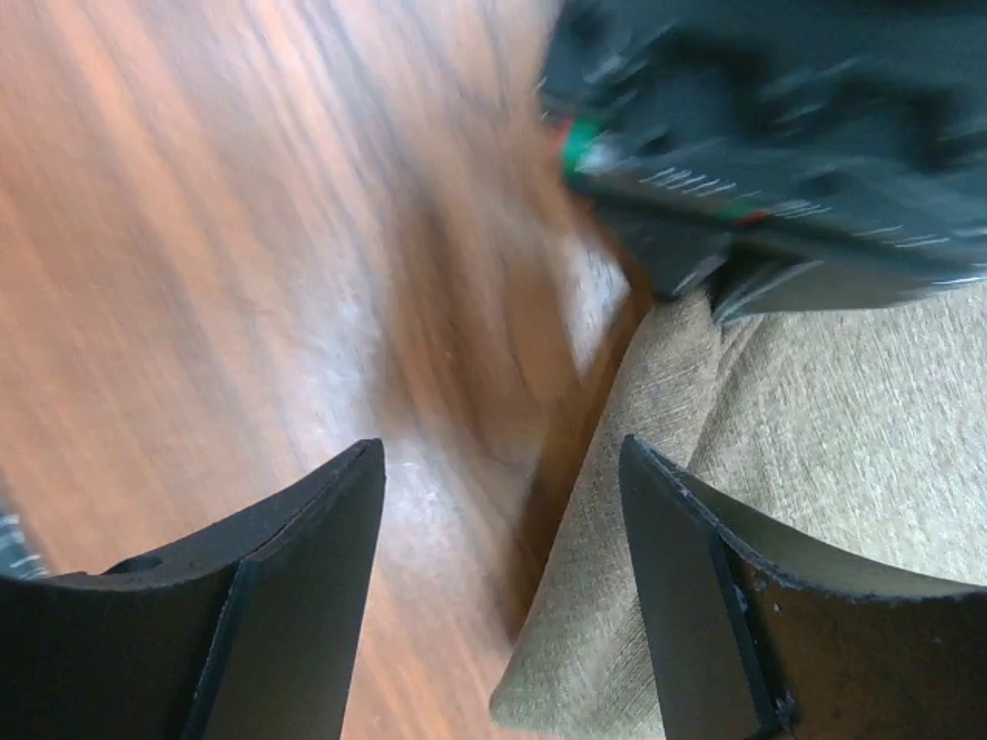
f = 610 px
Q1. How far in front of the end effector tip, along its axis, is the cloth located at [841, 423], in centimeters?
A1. Roughly 2.8 centimeters

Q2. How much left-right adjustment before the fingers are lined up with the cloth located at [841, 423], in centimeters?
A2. 10.6 centimeters to the right

